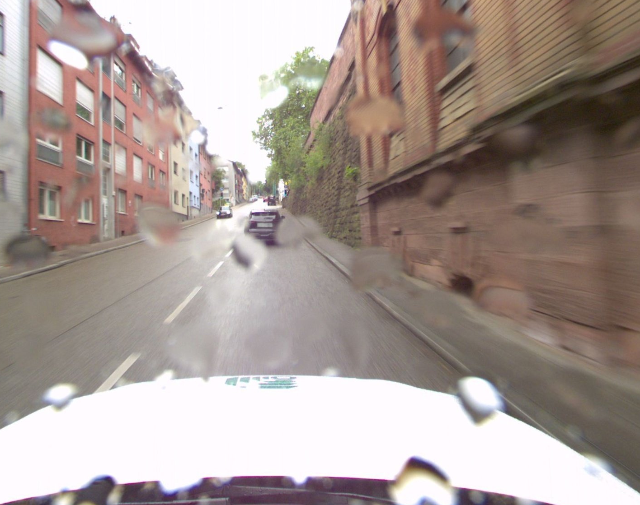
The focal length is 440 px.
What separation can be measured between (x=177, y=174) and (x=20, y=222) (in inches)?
1091

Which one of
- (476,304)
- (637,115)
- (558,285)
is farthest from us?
(476,304)

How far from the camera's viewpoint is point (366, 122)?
12.3 m

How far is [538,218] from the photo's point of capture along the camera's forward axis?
195 inches

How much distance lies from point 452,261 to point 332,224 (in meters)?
13.6

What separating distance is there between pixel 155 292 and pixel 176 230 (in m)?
25.0

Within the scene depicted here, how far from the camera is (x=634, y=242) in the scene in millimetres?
4108

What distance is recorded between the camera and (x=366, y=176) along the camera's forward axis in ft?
41.4

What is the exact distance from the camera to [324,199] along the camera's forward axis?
2608 centimetres

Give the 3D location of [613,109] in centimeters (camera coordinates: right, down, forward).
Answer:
(246, -123, 408)

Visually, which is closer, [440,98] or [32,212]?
[440,98]

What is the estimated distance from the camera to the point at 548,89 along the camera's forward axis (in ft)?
13.4

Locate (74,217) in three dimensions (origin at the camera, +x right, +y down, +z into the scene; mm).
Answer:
(-11350, -1537, 18631)

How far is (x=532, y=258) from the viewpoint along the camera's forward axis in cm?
515

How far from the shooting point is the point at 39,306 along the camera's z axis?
24.0ft

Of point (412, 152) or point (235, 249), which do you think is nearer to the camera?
point (412, 152)

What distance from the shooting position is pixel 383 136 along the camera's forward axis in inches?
442

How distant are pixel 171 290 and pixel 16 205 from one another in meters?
9.88

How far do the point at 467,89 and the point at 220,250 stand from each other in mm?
12346

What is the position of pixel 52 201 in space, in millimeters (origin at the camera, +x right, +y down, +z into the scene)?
(-11416, -2116, 17008)

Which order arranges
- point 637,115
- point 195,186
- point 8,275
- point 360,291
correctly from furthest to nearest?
point 195,186, point 8,275, point 360,291, point 637,115

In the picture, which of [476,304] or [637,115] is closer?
[637,115]

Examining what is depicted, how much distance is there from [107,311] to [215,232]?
74.7ft
